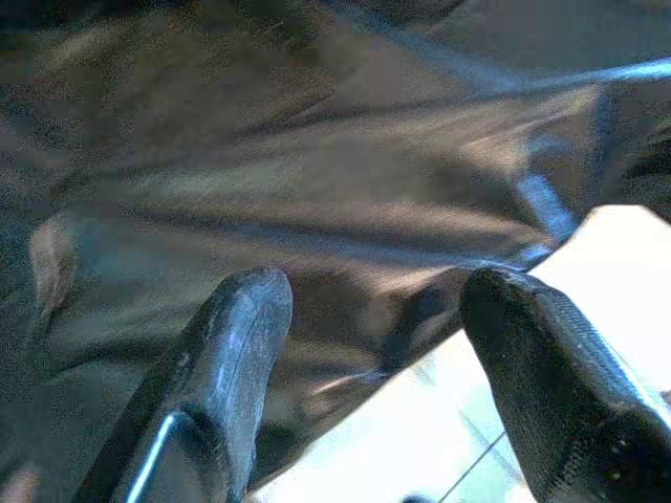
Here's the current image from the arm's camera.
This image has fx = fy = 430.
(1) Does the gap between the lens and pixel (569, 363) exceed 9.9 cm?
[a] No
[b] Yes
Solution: a
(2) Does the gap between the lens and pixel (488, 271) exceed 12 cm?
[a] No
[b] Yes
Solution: a
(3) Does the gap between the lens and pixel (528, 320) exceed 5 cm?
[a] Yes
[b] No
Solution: a
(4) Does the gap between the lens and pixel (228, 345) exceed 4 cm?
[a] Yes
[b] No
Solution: a
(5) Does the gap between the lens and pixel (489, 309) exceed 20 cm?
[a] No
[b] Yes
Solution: a
